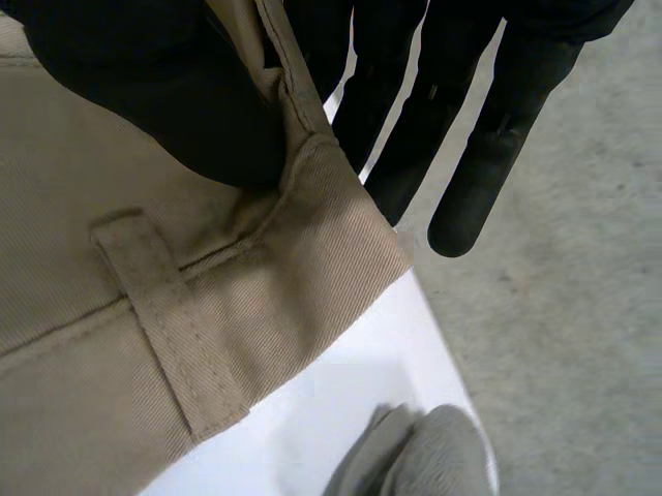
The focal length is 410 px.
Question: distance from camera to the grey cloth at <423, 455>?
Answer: Around 9.3 inches

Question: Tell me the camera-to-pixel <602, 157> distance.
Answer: Around 18.1 inches

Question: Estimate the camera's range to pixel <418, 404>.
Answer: Around 15.7 inches

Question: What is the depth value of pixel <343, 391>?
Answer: Around 11.6 inches

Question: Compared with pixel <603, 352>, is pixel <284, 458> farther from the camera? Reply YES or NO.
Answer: NO

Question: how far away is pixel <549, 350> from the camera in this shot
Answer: Around 20.1 inches

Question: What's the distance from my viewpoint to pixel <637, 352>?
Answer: Around 18.5 inches

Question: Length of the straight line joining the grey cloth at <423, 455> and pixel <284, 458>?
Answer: Around 3.2 inches

